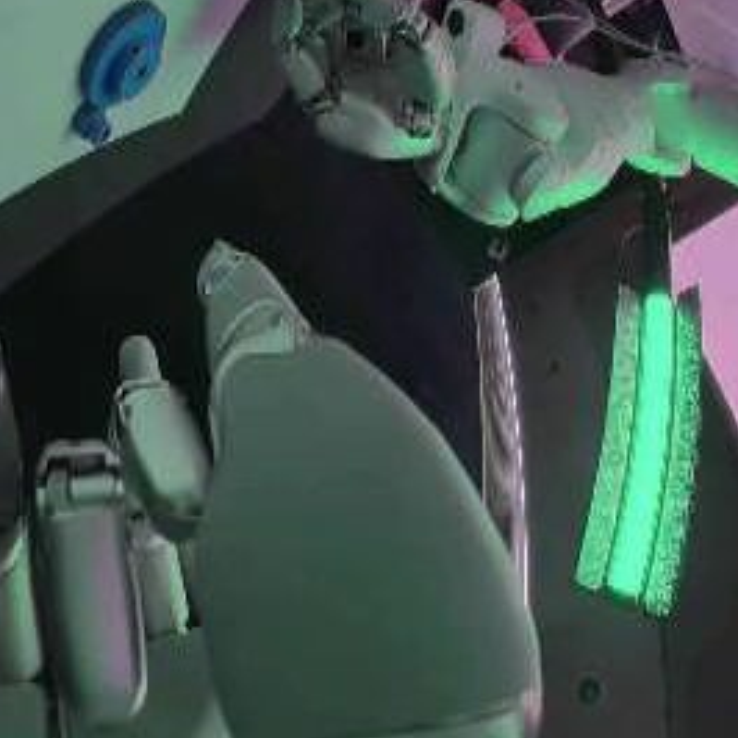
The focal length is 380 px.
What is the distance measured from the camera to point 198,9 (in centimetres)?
20.3

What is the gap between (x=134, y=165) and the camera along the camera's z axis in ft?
1.057

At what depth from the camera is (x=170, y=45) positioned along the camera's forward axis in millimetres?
208

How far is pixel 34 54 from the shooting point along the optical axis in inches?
3.91

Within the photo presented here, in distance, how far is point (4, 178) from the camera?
13.0cm

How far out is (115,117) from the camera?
0.683ft

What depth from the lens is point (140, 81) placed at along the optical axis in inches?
6.80

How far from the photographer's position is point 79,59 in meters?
0.131
